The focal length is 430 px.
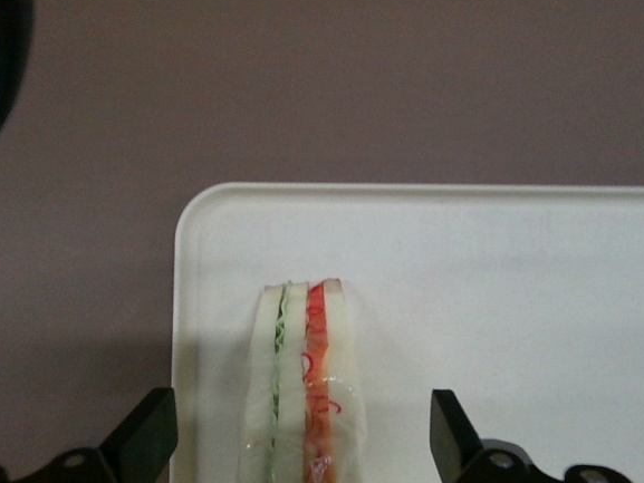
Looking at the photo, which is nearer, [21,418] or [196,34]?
[21,418]

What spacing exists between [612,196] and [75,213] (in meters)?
0.340

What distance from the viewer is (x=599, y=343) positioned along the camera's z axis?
0.261 meters

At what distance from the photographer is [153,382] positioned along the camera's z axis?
25.8 centimetres

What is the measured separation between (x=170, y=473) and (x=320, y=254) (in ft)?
0.503

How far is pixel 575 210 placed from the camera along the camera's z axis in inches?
10.71

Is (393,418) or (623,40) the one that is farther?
(623,40)

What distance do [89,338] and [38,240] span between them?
0.068 metres

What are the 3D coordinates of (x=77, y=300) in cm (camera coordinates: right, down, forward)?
(-14.6, 3.6, 26.3)

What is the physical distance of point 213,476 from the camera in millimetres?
248

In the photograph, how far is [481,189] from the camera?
10.68 inches

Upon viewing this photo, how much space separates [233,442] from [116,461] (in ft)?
0.497

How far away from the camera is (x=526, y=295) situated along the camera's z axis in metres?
0.264

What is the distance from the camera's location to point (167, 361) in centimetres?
25.9

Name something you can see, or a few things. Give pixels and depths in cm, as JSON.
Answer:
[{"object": "brown worktop", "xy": [336, 84], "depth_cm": 28.2}, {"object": "tray", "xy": [515, 317], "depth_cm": 26.2}, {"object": "sandwich", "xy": [305, 403], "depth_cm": 19.5}]

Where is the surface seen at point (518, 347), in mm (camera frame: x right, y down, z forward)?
(122, 66, 260)

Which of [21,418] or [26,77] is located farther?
[26,77]

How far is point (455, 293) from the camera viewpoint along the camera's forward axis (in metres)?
0.264
